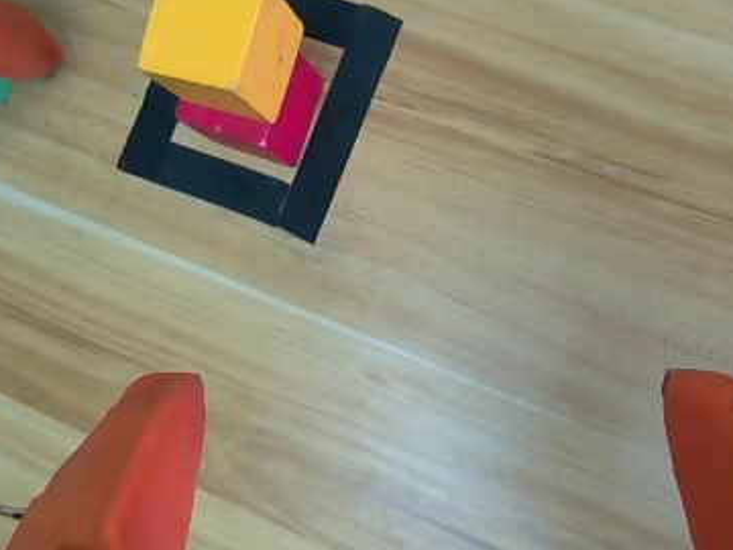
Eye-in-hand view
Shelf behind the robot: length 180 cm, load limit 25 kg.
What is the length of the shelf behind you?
180 cm
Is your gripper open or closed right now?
Open
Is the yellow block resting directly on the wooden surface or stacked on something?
Stacked on another block
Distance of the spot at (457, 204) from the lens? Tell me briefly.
Its depth is about 0.338 meters.
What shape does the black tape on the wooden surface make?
The tape makes a four-sided outline, like a square or rectangle.
